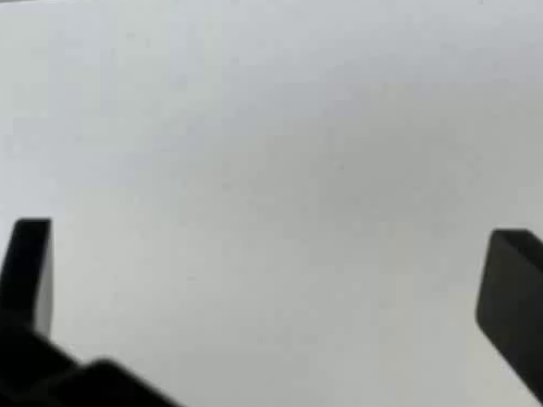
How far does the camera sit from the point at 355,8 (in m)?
0.49

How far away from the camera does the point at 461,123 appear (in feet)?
1.81

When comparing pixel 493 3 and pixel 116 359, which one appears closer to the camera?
pixel 493 3

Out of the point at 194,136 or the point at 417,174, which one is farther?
the point at 417,174

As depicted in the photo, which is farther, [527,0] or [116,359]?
[116,359]

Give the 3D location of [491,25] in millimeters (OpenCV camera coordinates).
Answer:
(131, -109, 516)

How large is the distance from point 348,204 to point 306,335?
124 mm

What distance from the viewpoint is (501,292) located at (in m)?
0.16

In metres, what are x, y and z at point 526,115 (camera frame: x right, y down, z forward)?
(0.162, -0.058, 0.559)

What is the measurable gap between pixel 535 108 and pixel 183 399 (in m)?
0.34

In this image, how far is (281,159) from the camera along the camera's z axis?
0.54m

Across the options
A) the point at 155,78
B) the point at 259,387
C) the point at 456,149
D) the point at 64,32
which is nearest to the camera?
the point at 64,32

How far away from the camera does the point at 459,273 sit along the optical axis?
0.63 meters

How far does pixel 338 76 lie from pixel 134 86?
0.422ft

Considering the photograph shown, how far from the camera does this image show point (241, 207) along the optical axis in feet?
1.83

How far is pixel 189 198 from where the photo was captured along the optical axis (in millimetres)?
545

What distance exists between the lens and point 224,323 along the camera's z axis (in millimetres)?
615

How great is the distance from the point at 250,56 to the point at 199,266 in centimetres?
16.5

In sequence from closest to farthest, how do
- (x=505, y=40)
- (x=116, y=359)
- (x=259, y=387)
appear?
(x=505, y=40) → (x=116, y=359) → (x=259, y=387)

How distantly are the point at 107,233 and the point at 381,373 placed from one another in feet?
0.86

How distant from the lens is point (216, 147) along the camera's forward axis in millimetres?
526

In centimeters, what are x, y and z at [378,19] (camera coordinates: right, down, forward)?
(6.3, -11.2, 49.8)

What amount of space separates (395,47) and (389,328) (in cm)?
23.7
